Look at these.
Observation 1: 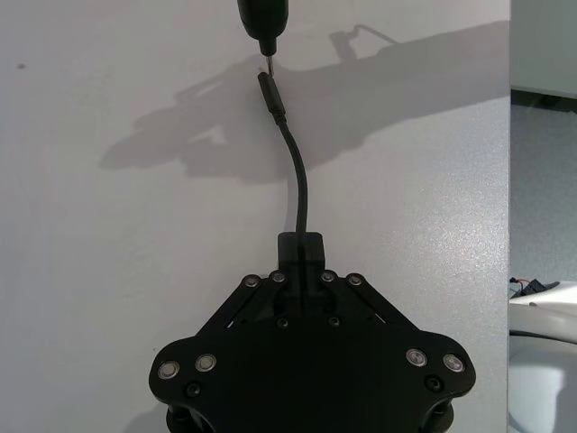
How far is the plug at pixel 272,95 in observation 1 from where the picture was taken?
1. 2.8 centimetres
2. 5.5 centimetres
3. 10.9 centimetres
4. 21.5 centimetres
4. 21.5 centimetres

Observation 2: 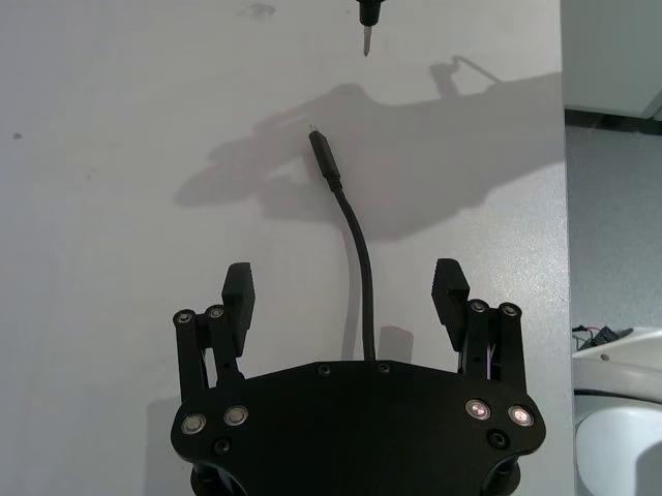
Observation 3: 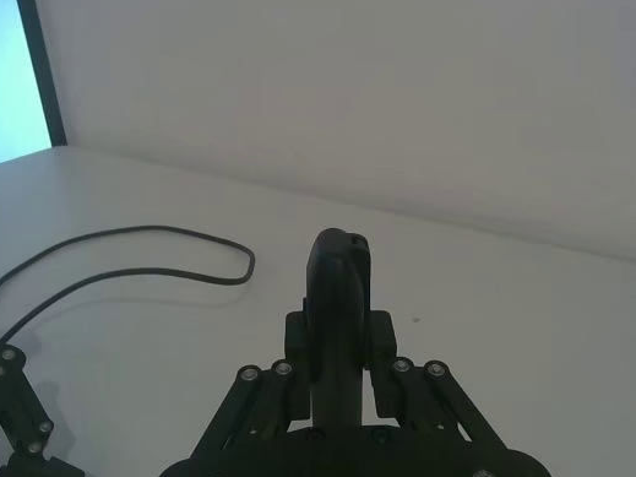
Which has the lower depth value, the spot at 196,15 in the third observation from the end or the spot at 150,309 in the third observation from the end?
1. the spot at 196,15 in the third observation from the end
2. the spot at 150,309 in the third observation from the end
2. the spot at 150,309 in the third observation from the end

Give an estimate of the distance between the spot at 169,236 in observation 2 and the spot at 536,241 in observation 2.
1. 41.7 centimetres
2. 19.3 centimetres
2. 19.3 centimetres

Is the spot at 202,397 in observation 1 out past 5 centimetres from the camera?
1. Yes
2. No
1. Yes

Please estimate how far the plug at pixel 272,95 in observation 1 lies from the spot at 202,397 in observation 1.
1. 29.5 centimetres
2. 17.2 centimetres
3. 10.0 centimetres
2. 17.2 centimetres

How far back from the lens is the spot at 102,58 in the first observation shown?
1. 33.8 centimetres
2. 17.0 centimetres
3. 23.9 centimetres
3. 23.9 centimetres

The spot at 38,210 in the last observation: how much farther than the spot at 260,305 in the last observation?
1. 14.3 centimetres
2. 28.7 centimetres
1. 14.3 centimetres

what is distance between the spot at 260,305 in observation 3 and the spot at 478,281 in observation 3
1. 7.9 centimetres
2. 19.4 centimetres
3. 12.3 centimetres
2. 19.4 centimetres

